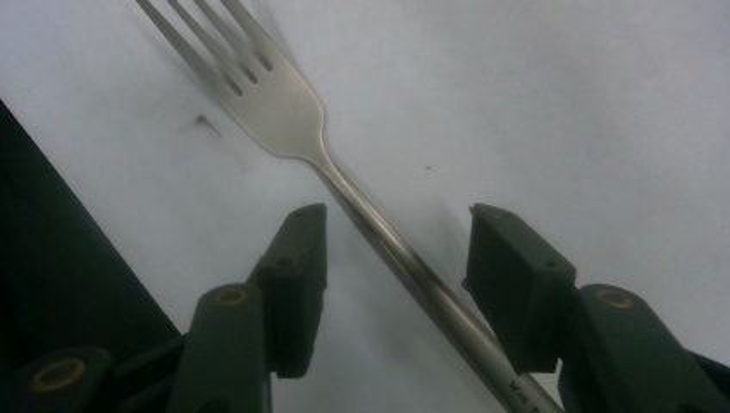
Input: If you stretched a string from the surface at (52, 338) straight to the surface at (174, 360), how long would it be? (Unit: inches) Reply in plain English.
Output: The surface at (52, 338) and the surface at (174, 360) sit about 4 in from each other.
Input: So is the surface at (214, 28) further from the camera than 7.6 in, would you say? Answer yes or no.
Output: No.
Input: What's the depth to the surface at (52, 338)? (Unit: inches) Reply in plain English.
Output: In this image, the depth of the surface at (52, 338) is roughly 5 in.
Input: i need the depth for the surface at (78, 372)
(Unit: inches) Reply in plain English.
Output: The camera's distance to the surface at (78, 372) comes out to 2 in.
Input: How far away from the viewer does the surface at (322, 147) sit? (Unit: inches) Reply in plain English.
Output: Seen from the camera, the surface at (322, 147) lies at a depth of 5 in.
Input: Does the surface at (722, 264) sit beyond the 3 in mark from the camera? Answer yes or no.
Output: Yes.
